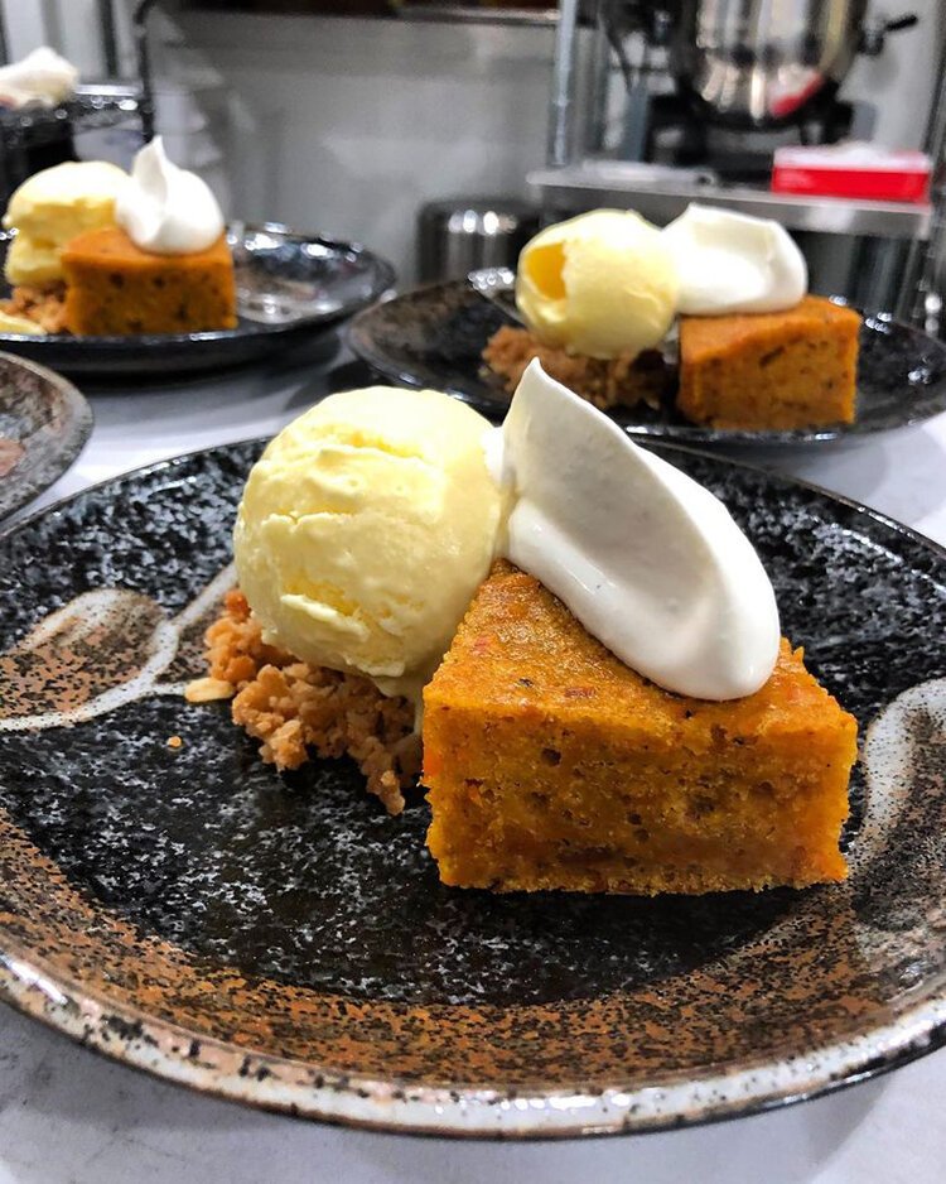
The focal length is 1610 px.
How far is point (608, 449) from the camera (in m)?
0.28
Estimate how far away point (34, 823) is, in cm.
28.0
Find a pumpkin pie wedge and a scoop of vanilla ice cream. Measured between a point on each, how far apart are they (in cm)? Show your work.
Pumpkin pie wedge: at (623, 766), depth: about 27.7 cm
Scoop of vanilla ice cream: at (370, 533), depth: about 29.8 cm
Gap across the image: about 6.1 cm
Depth gap = 29.8 - 27.7 = 2.1 cm
Total distance = sqrt(gap across the image^2 + depth gap^2) = sqrt(6.1^2 + 2.1^2) = 6.5 cm
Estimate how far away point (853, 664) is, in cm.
31.2
